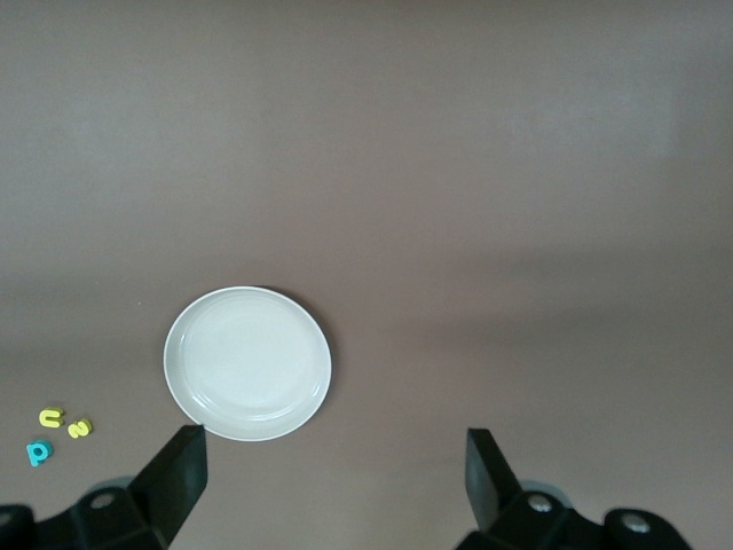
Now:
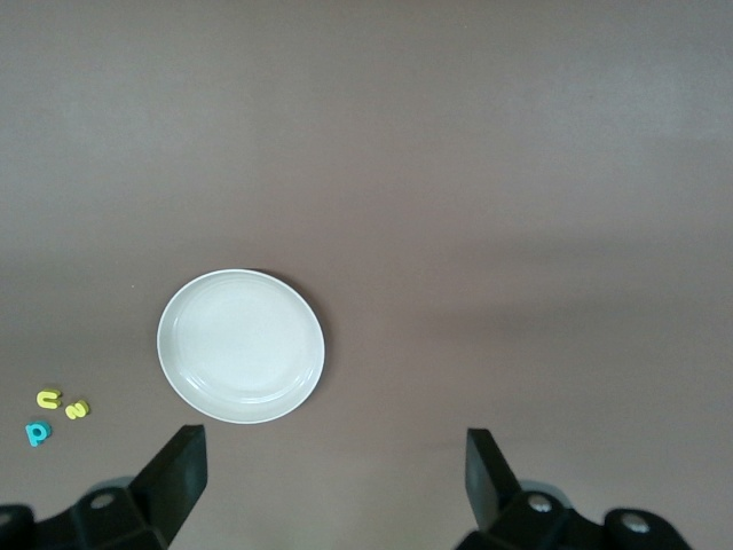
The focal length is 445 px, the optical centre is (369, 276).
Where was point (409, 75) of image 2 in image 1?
[415, 96]
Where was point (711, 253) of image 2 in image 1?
[708, 269]
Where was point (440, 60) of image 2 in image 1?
[445, 82]
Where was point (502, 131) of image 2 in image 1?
[505, 151]
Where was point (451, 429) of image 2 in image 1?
[455, 442]
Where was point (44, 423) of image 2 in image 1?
[45, 442]
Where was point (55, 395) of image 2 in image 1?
[58, 414]
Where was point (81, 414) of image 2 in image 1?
[84, 433]
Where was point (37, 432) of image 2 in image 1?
[38, 452]
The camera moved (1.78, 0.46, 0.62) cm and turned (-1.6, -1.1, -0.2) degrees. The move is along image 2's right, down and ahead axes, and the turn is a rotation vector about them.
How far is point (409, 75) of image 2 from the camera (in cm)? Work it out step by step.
Match in image 1: (415, 96)
Lens distortion: small
Without the rotation = (415, 96) rotated by (1.6, 1.1, 0.2) degrees = (425, 81)
Disparity in x = 425 - 409 = 16 px
Pixels from centre = 425 - 369 = 56 px
Depth = (focal length * move right - pixels from centre * move ahead) / disparity = (445 * 1.78 - 56 * 0.62) / 16 = (792.1 - 34.72) / 16 = 757.38 / 16 = 47.3 cm
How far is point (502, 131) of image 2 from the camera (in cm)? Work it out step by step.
Match in image 1: (505, 151)
Lens distortion: small
Without the rotation = (505, 151) rotated by (1.6, 1.1, 0.2) degrees = (516, 137)
Disparity in x = 516 - 502 = 14 px
Pixels from centre = 516 - 369 = 147 px
Depth = (focal length * move right - pixels from centre * move ahead) / disparity = (445 * 1.78 - 147 * 0.62) / 14 = (792.1 - 91.14) / 14 = 700.96 / 14 = 50.1 cm
